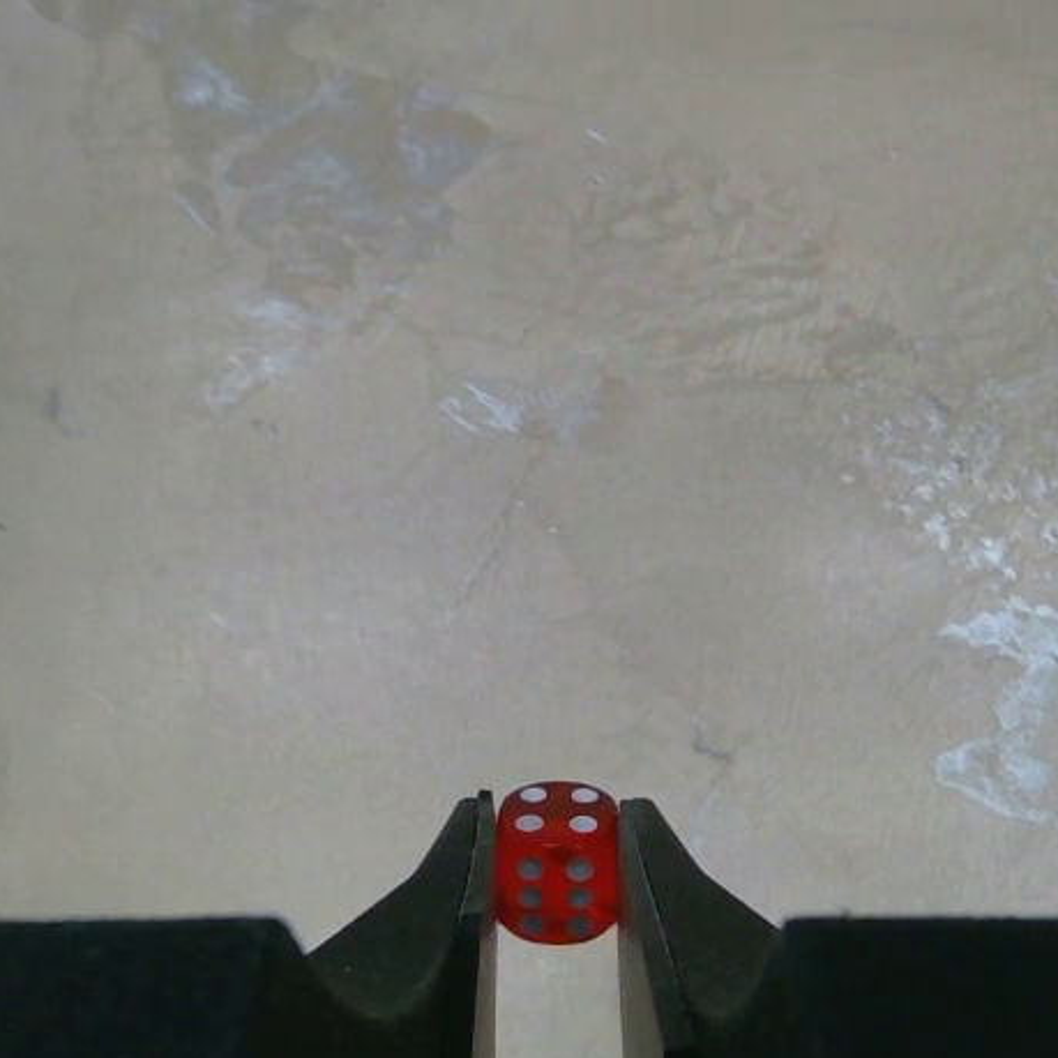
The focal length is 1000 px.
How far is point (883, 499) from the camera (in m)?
0.275
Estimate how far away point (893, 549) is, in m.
0.275
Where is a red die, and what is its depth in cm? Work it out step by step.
Position in the image: (556, 877)
Opposite edges: (557, 782), (557, 943)
Span in pixels = 943 - 782 = 161 px
True span ≈ 2.1 cm
Depth = focal length · true span / span in pixels = 1000 · 2.1 / 161 = 13.0 cm
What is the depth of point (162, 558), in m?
0.307
